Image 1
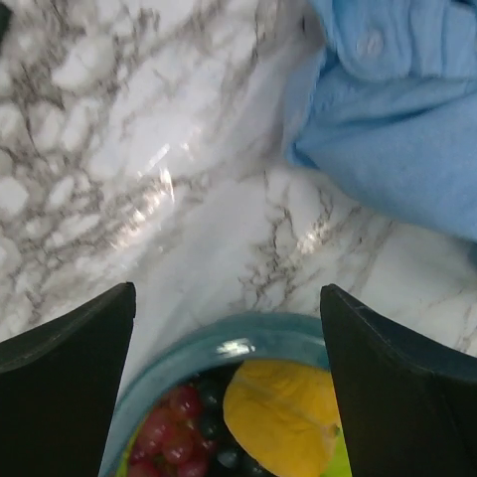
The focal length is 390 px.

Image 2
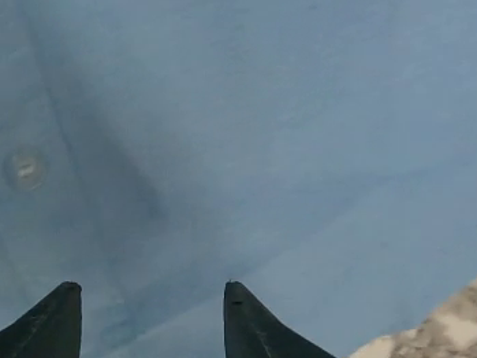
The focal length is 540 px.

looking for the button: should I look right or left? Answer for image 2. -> Left.
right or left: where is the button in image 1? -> Right.
